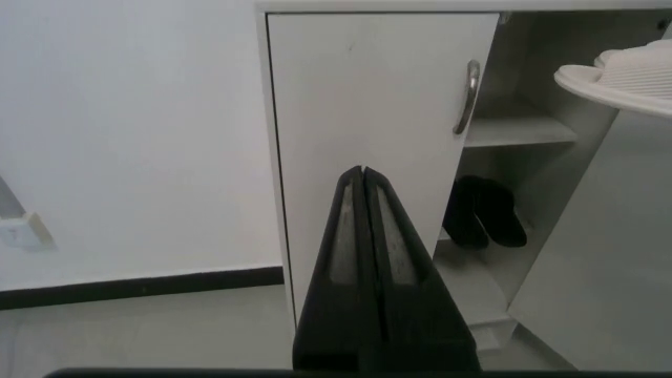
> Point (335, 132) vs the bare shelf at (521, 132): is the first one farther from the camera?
no
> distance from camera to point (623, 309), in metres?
0.530 m
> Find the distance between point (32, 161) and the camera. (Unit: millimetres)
621 mm
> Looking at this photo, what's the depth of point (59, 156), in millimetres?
625 mm
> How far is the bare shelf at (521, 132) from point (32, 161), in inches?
33.4 in
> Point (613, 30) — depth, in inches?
18.3 in
